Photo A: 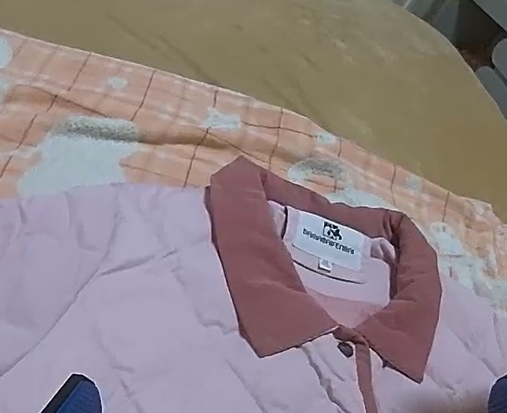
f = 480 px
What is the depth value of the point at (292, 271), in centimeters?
36.9

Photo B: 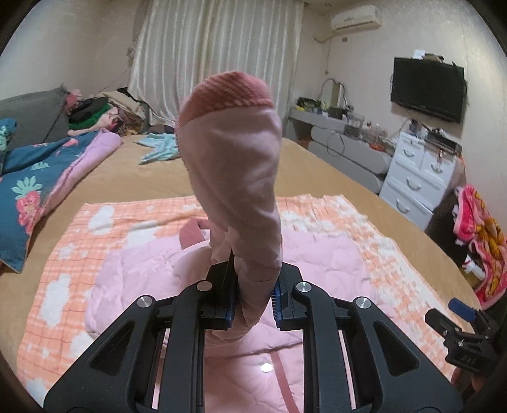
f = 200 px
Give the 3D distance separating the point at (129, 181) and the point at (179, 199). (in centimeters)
28.5

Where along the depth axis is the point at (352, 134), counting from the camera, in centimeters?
189.5

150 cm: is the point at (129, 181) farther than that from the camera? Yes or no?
No.

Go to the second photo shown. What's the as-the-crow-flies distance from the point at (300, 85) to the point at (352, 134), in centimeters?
124.6

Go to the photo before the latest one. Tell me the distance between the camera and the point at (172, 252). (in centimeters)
34.3

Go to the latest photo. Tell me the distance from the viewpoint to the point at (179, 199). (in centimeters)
59.5

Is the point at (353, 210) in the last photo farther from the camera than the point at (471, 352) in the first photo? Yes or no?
Yes.

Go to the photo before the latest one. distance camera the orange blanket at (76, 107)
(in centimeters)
44.0

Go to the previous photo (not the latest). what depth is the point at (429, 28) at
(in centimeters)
147.4

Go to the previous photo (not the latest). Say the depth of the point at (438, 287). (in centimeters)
43.0

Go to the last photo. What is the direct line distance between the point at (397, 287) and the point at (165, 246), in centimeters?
55.4

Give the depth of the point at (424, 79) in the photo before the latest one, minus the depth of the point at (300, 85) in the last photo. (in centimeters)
-152.0

